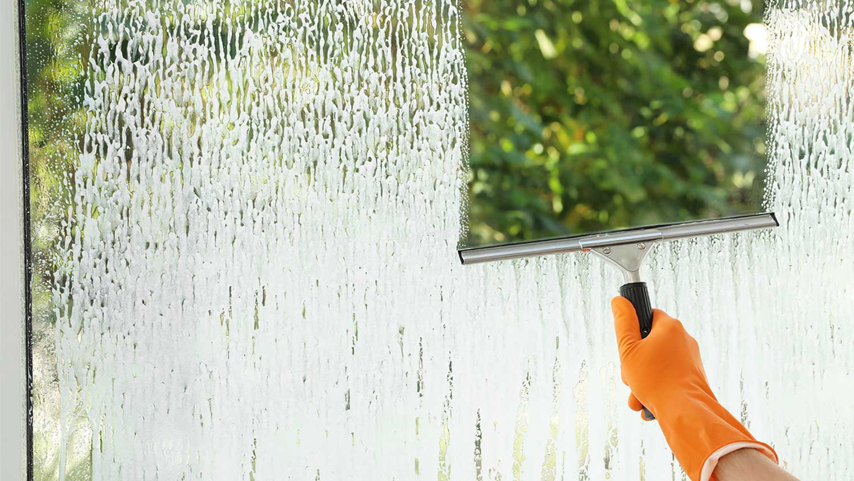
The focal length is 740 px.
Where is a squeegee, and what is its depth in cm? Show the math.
Position in the image: (621, 250)
Edge pixels: (463, 263), (778, 225)
Apparent size = √((778 - 463)² + (263 - 225)²) = 317 px
True size ≈ 34.5 cm
Distance = focal length · true size / apparent size = 740 · 34.5 / 317 = 80.5 cm
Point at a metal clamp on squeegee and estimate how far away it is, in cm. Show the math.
Position in the image: (623, 249)
Edge pixels: (582, 248), (662, 239)
Apparent size = √((662 - 582)² + (248 - 239)²) = 81 px
True size ≈ 8.8 cm
Distance = focal length · true size / apparent size = 740 · 8.8 / 81 = 80.4 cm
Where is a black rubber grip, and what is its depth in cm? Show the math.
Position in the image: (642, 313)
Edge pixels: (635, 282), (652, 419)
Apparent size = √((652 - 635)² + (419 - 282)²) = 138 px
True size ≈ 14.9 cm
Distance = focal length · true size / apparent size = 740 · 14.9 / 138 = 79.9 cm
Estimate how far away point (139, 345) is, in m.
0.817
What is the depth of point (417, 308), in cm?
85.0
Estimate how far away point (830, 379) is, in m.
0.908
